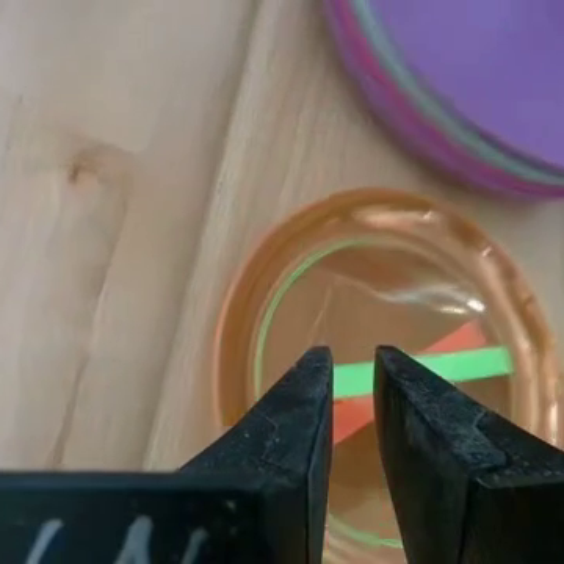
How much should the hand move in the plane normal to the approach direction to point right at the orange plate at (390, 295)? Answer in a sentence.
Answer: To center the orange plate at (390, 295) on the tool axis, the gripper moves 1.0 in right and 0.9 in down.
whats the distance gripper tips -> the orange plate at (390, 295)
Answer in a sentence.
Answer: The gap between the jaw tips and the orange plate at (390, 295) is about 4.4 in.
